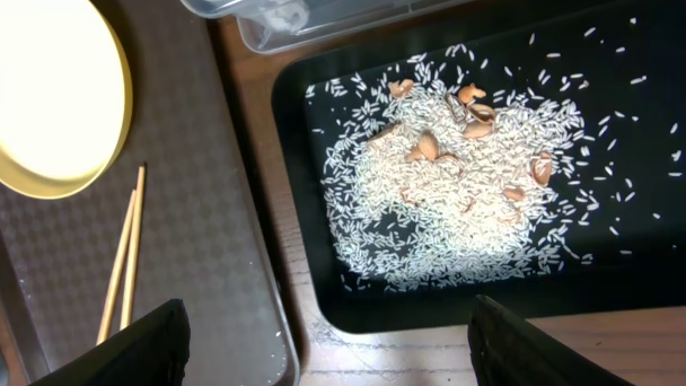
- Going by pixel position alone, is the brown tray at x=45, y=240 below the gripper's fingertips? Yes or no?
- No.
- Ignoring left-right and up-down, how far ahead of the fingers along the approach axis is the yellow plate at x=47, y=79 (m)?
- Roughly 0.261 meters.
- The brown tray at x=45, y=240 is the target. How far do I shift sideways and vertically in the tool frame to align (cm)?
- To center the brown tray at x=45, y=240 on the tool axis, the gripper moves 27.1 centimeters to the left and 11.6 centimeters down.
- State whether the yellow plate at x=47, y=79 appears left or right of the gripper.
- Should be left.
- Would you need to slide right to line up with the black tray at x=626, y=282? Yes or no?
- yes
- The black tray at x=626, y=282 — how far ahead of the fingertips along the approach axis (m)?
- The black tray at x=626, y=282 is 0.117 meters ahead.
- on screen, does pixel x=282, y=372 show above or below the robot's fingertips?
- In the photo, pixel x=282, y=372 is below the robot's fingertips.
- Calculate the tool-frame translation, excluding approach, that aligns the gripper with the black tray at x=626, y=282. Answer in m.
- The sideways and vertical offset from the gripper's axis to the black tray at x=626, y=282 is 0.194 meters to the right and 0.075 meters down.
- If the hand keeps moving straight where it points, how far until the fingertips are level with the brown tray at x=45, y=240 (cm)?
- Close to 23.0 centimeters.
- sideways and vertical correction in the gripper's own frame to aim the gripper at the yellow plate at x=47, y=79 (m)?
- Go 0.244 meters to the left and 0.032 meters up.
